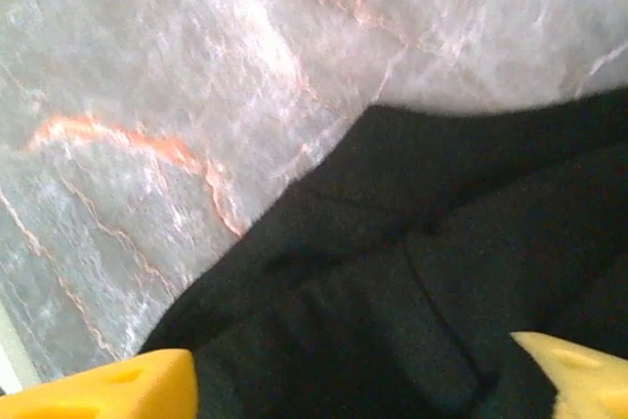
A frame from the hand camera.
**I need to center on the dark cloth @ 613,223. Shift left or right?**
Should be right.

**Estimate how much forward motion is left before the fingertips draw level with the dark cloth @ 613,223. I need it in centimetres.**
Estimated 1.4 centimetres.

